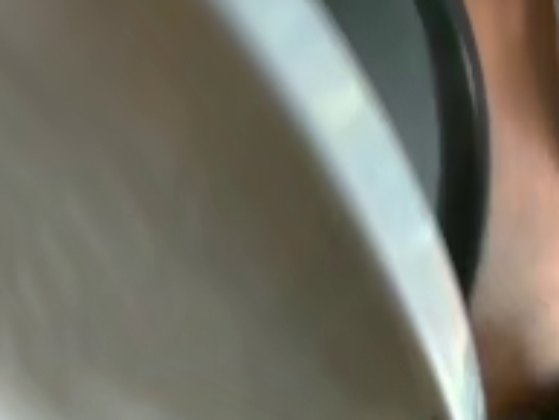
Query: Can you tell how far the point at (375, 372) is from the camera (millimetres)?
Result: I'd say 101 millimetres.
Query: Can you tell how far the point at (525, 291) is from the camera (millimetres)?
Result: I'd say 562 millimetres.
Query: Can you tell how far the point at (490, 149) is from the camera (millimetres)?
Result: I'd say 503 millimetres.
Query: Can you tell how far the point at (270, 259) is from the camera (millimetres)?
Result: I'd say 102 millimetres.
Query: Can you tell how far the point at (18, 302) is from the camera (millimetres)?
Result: I'd say 129 millimetres.
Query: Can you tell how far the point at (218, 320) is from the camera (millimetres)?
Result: I'd say 112 millimetres.
